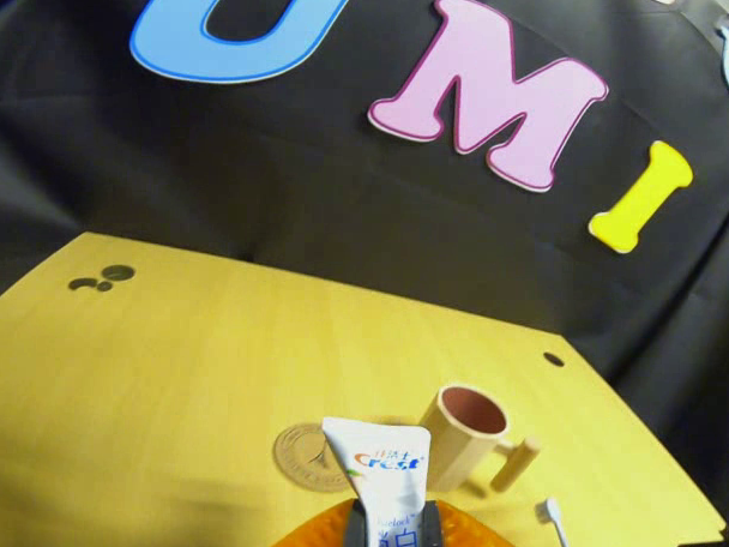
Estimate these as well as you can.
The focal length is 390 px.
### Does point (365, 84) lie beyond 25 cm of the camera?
Yes

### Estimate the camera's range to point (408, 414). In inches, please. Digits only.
16.4

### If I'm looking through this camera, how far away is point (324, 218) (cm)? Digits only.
63.0

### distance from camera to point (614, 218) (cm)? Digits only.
65.7

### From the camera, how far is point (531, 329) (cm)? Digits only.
82.1

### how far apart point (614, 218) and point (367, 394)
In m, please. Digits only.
0.627

